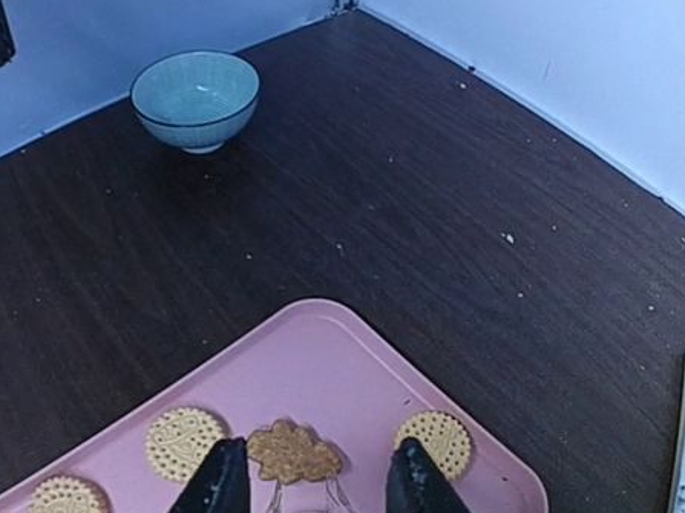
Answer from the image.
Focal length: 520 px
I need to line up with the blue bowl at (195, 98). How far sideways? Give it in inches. Left: 4.3 inches
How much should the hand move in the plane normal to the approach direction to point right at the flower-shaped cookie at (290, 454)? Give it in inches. Left: 0.5 inches; down: 6.4 inches
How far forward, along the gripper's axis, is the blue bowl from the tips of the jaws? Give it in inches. Roughly 15.7 inches
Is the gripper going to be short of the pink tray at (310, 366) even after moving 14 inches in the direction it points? Nope
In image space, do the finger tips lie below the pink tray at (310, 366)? Yep
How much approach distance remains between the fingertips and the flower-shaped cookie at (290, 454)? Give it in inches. Roughly 4.8 inches
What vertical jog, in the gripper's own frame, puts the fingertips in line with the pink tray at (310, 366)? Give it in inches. Down: 5.8 inches
